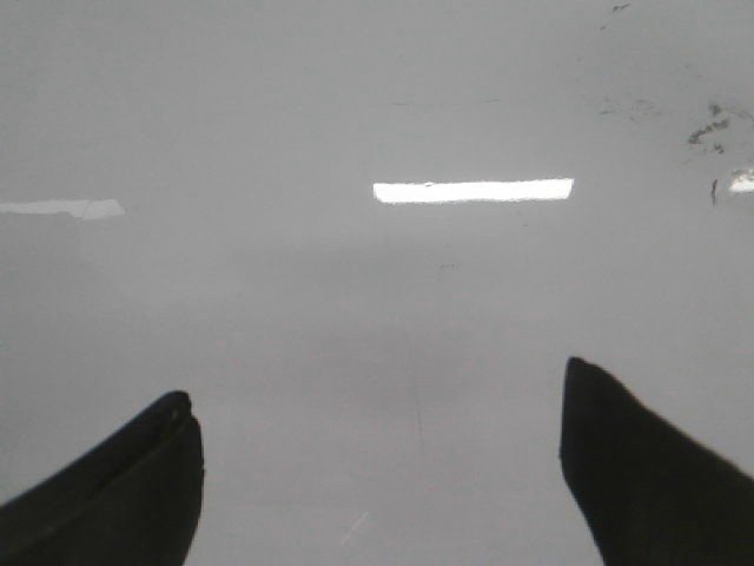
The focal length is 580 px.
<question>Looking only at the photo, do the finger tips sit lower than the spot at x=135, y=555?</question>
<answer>No</answer>
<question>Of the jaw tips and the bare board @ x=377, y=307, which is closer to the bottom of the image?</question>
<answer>The jaw tips</answer>
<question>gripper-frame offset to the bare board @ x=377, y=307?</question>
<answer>Left by 0.2 centimeters, down by 7.9 centimeters, forward by 23.4 centimeters</answer>
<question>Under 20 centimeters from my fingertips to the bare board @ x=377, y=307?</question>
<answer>No</answer>
